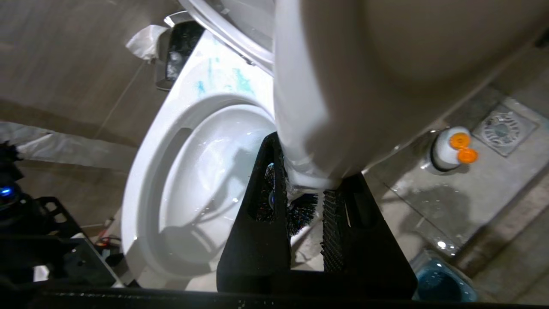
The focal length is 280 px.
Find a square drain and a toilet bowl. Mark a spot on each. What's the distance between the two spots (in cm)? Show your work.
Square drain: at (504, 129), depth: about 68.2 cm
Toilet bowl: at (212, 125), depth: about 60.5 cm
Difference across the image: about 70.4 cm
Depth difference = 68.2 - 60.5 = 7.7 cm
Total distance = sqrt(difference across the image^2 + depth difference^2) = sqrt(70.4^2 + 7.7^2) = 70.8 cm
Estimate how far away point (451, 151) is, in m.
0.508
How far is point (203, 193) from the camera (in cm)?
64.9
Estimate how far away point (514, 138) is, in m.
0.671
